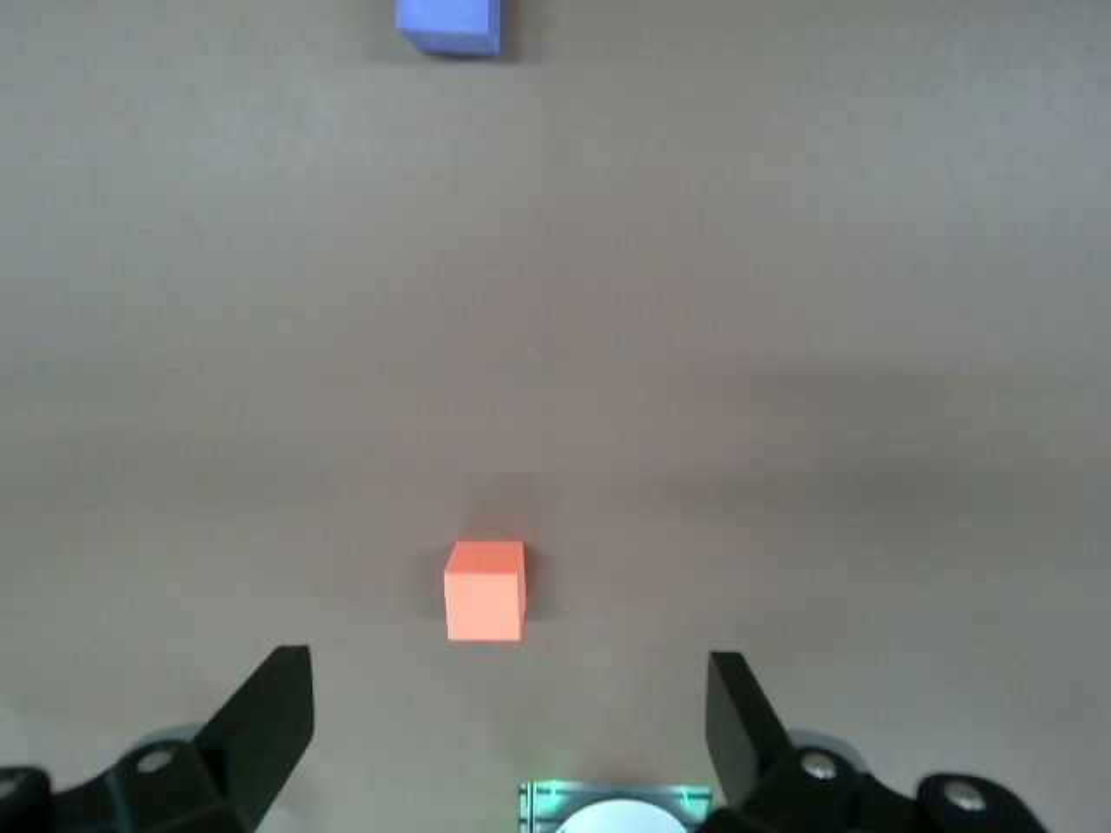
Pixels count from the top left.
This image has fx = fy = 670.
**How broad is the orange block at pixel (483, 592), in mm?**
I'd estimate 69 mm.

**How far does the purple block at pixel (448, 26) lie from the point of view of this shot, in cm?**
The depth is 42.1 cm.

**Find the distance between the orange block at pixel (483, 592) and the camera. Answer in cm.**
55.0 cm.

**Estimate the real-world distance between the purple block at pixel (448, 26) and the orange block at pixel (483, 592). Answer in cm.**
That's roughly 41.1 cm.

